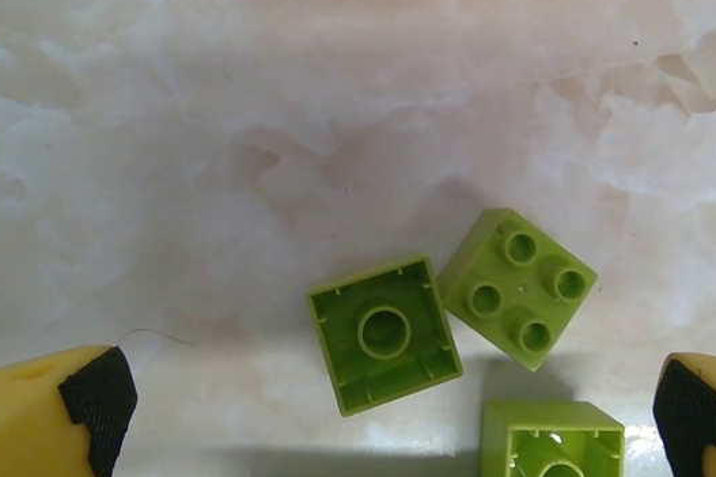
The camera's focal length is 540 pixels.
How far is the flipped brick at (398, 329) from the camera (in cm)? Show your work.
Actual size ~ 3.2 cm
Opposite edges: (323, 352), (445, 315)
Size in the image = sqrt((445 - 323)**2 + (352 - 315)**2) = 127 px
Depth = focal length * actual size / size in the image = 540 * 3.2 / 127 = 13.6 cm
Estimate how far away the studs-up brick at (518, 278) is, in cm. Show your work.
Actual size ~ 3.1 cm
Opposite edges: (479, 333), (548, 237)
Size in the image = sqrt((548 - 479)**2 + (333 - 237)**2) = 118 px
Depth = focal length * actual size / size in the image = 540 * 3.1 / 118 = 14.2 cm
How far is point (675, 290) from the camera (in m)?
0.166
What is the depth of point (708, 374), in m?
0.080
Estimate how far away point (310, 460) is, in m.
0.149
